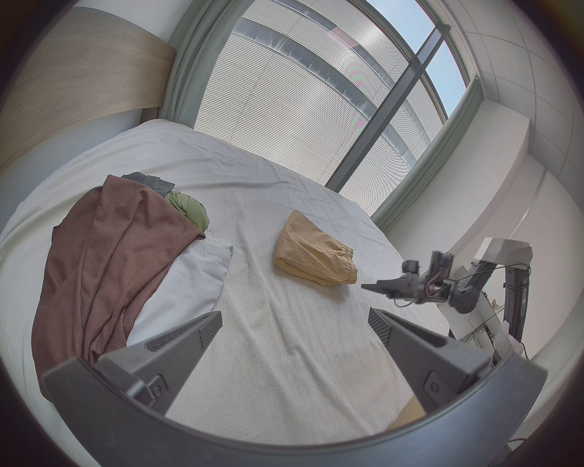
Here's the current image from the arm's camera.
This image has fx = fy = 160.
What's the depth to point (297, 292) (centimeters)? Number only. 36.0
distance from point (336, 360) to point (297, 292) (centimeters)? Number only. 17.7
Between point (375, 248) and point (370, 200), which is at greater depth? point (370, 200)
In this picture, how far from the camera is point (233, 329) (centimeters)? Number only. 22.7
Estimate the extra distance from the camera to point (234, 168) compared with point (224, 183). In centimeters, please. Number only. 14.7
